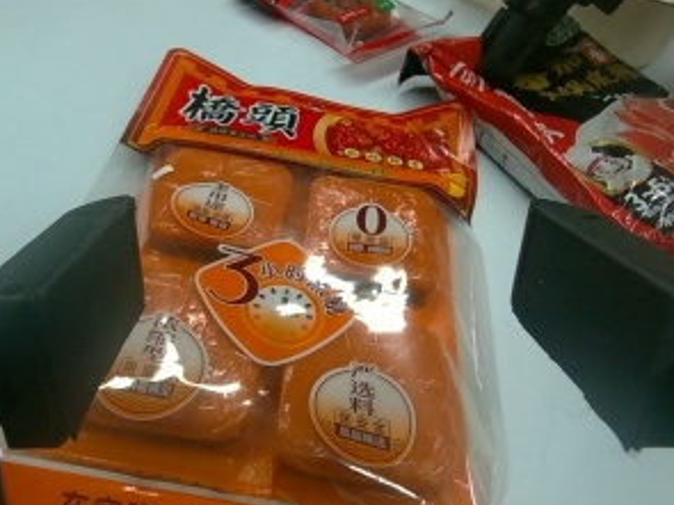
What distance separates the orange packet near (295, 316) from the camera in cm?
17.9 cm
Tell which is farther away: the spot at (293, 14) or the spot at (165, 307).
the spot at (293, 14)
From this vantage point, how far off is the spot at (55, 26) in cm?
32.2 cm
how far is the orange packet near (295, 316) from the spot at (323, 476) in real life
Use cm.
5.4 cm
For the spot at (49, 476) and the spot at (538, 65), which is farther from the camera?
the spot at (538, 65)
